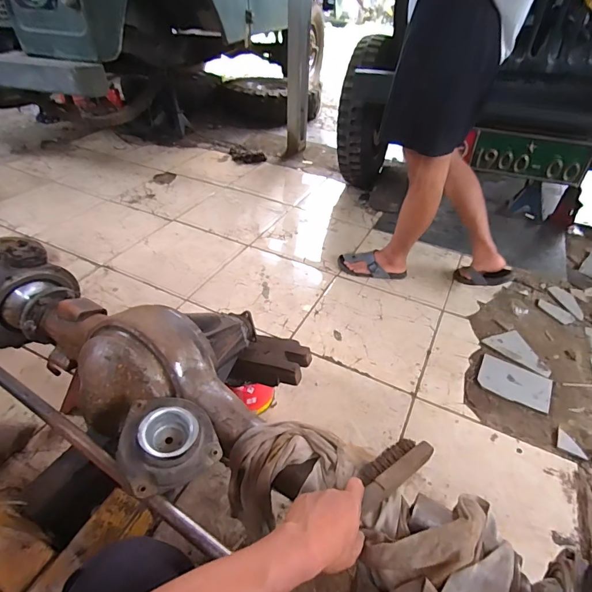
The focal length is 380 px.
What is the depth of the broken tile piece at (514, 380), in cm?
110.5
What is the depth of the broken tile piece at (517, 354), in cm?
118.6
